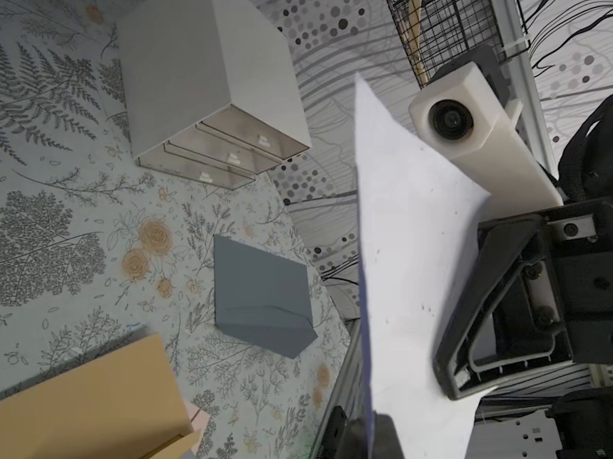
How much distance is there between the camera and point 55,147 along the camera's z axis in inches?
14.70

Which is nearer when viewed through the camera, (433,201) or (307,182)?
(433,201)

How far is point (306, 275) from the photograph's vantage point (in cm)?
66.6

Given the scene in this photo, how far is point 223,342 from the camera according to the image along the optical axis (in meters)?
0.470

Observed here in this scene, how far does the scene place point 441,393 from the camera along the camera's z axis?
0.128 meters

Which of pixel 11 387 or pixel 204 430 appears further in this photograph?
pixel 204 430

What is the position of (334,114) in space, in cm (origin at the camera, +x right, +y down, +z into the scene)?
(5.6, -19.7, 65.5)

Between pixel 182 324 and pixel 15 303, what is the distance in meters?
0.149

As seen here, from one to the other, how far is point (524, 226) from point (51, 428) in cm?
35.5

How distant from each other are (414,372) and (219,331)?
38.4cm

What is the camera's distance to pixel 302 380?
0.572 m

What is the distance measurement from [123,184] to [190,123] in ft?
0.315

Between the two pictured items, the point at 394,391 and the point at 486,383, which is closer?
the point at 394,391

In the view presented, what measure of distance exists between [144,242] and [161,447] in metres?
0.191

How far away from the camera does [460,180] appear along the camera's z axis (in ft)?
0.494

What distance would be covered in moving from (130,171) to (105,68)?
11.4cm

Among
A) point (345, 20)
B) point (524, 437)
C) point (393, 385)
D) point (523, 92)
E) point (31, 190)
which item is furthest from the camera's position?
point (345, 20)

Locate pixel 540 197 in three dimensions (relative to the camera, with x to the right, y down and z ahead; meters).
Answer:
(0.115, -0.015, 0.159)

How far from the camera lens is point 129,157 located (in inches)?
17.14

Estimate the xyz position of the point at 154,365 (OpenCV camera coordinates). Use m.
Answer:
(-0.142, 0.123, 0.373)

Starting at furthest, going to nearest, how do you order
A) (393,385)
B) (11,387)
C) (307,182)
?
(307,182) → (11,387) → (393,385)

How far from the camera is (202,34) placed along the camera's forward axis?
39.7 centimetres

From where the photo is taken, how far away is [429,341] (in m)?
0.125
